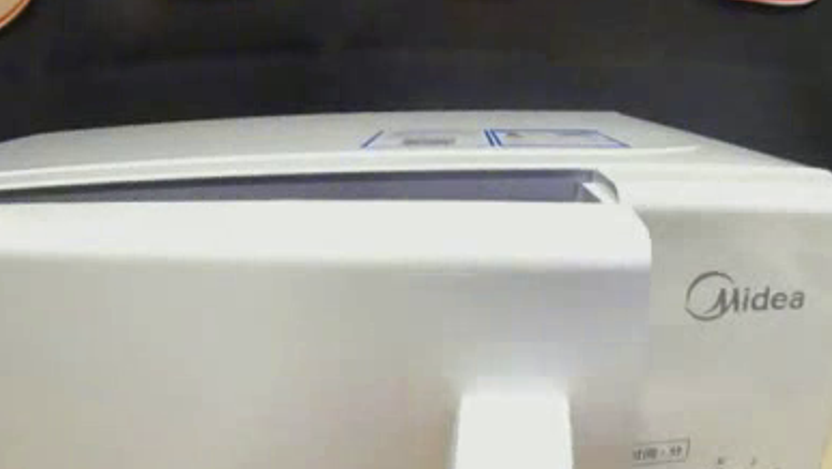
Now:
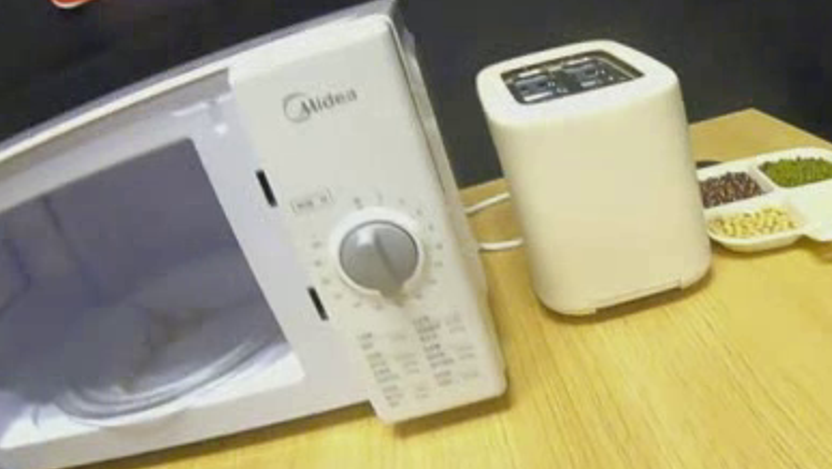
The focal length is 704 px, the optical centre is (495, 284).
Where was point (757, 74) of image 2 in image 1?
out of view
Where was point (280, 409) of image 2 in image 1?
out of view
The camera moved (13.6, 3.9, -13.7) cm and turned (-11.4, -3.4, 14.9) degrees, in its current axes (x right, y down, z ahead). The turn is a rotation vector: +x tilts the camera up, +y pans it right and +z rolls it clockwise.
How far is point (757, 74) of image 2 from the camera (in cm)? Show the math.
In image 1: out of view, so can't triangulate
Estimated depth ≈ 76.6 cm
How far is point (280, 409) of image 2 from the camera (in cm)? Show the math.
In image 1: out of view, so can't triangulate
Estimated depth ≈ 42.0 cm
